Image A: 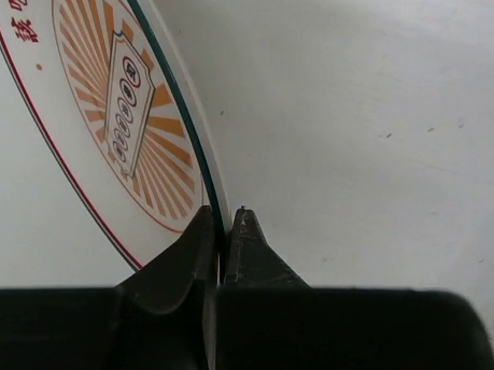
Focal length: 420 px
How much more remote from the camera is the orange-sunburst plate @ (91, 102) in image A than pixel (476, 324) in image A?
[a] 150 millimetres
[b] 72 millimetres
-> [a] 150 millimetres
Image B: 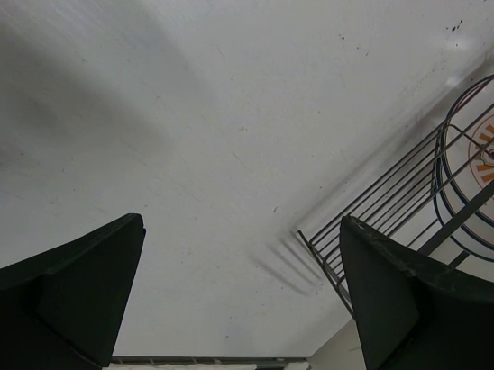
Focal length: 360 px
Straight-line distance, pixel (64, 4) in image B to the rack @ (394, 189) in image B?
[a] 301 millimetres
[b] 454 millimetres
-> [b] 454 millimetres
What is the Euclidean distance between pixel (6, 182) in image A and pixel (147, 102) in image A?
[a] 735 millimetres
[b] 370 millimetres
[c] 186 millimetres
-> [c] 186 millimetres
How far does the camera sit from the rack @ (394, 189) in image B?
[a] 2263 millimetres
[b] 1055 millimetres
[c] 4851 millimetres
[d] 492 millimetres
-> [d] 492 millimetres
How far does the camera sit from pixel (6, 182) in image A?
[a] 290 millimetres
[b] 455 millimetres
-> [a] 290 millimetres
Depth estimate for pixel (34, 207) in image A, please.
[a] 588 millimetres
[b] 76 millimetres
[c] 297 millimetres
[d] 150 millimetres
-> [c] 297 millimetres
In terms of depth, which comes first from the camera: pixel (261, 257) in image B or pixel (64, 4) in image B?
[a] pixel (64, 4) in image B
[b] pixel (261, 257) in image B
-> [a] pixel (64, 4) in image B
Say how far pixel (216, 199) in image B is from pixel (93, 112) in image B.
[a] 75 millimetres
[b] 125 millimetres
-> [b] 125 millimetres
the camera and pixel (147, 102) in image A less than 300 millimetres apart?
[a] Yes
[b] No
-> [a] Yes
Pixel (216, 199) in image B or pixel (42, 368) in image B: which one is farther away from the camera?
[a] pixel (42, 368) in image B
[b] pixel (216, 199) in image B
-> [b] pixel (216, 199) in image B
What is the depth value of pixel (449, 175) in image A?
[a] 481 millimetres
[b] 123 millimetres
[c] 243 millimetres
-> [c] 243 millimetres
